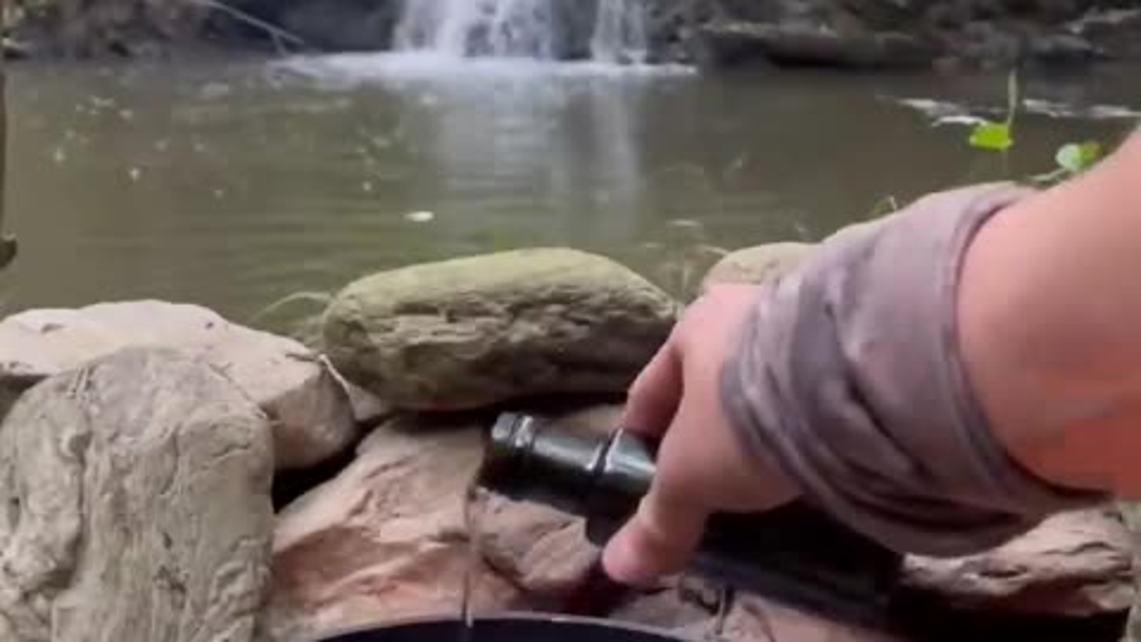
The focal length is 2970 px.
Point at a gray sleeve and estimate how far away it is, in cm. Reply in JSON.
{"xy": [885, 388], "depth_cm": 113.1}
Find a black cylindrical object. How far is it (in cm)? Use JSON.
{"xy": [730, 538], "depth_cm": 132.5}
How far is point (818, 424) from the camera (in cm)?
115.4
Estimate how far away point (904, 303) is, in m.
1.13
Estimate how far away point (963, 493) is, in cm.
113.6
